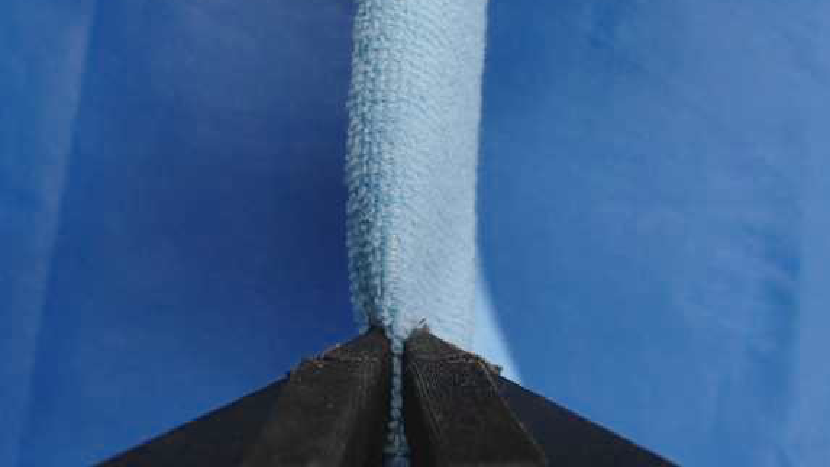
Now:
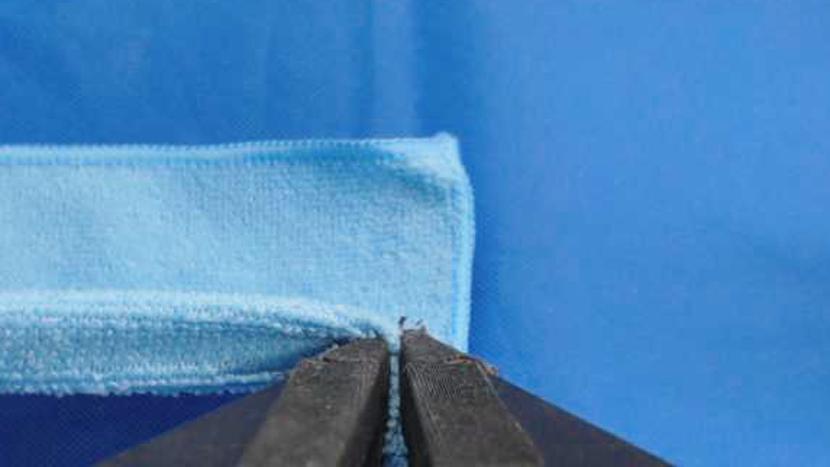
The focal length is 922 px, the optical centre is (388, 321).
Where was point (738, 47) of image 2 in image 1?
out of view
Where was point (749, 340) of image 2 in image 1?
out of view
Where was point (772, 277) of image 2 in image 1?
out of view
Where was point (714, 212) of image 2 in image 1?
out of view
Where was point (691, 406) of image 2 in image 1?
out of view
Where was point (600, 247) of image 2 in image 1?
out of view
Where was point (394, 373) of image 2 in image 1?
moved
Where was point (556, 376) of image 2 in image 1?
out of view
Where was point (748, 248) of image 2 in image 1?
out of view
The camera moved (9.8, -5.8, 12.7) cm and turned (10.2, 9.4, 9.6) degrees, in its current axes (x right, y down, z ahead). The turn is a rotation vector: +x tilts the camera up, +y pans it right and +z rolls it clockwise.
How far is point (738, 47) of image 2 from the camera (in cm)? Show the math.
Match in image 1: out of view, so can't triangulate
Depth by eye ≈ 24.0 cm
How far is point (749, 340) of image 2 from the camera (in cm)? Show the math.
Match in image 1: out of view, so can't triangulate
Depth by eye ≈ 21.5 cm
